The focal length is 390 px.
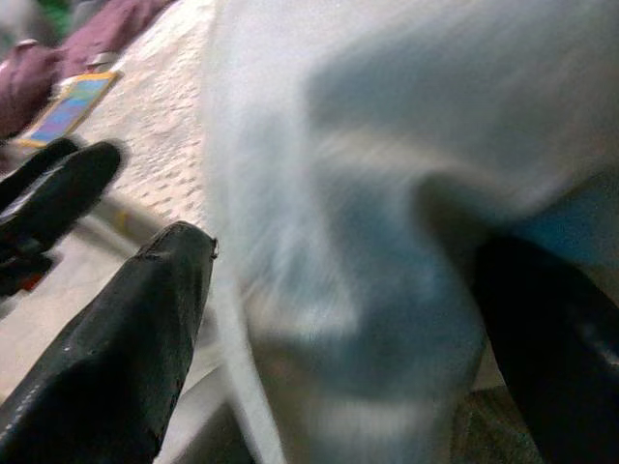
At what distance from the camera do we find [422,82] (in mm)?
68

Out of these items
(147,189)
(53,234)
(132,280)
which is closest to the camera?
(132,280)

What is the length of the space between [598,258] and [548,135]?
0.097ft

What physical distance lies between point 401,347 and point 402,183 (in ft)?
0.112

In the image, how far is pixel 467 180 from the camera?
73mm

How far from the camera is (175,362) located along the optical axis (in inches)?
3.01

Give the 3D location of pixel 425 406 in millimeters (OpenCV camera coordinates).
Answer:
(24, 37, 83)

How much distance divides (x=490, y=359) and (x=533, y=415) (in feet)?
0.057

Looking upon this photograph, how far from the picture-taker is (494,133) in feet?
0.225

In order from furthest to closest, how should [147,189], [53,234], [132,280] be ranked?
[147,189]
[53,234]
[132,280]

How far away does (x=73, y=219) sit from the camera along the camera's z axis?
0.225 m

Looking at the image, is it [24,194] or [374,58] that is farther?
[24,194]

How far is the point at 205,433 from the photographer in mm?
309

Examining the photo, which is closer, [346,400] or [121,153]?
[346,400]

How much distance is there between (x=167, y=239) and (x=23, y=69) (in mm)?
1043

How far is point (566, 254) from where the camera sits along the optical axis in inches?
3.11

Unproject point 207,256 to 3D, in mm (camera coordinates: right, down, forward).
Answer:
(-23, 6, 87)

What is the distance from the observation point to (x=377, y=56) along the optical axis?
0.231ft

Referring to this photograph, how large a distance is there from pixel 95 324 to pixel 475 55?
7.5 cm

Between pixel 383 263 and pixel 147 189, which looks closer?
pixel 383 263

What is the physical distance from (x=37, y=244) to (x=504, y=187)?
22.9 centimetres

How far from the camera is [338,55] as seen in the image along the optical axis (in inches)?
2.93

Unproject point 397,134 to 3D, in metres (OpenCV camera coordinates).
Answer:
(0.016, -0.017, 0.071)
